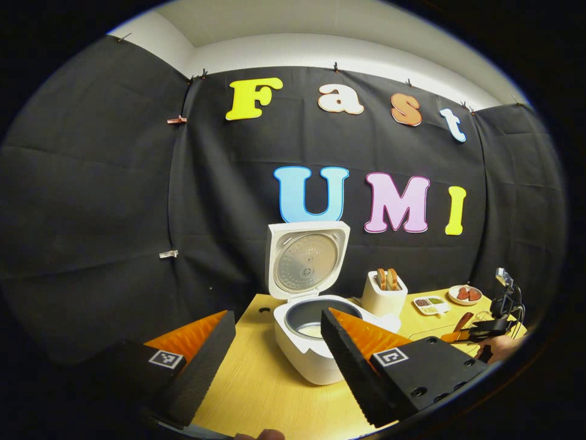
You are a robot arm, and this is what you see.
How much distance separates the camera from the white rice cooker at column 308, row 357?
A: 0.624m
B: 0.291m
B
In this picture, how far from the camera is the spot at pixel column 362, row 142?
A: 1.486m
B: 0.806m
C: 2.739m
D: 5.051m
B
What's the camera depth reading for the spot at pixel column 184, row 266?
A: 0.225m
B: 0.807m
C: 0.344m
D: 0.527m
B
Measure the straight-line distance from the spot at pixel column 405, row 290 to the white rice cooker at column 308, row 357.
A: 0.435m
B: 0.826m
A
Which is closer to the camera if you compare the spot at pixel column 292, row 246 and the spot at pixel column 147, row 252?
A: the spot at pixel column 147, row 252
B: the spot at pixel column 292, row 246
B
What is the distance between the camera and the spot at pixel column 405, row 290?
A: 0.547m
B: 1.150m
A
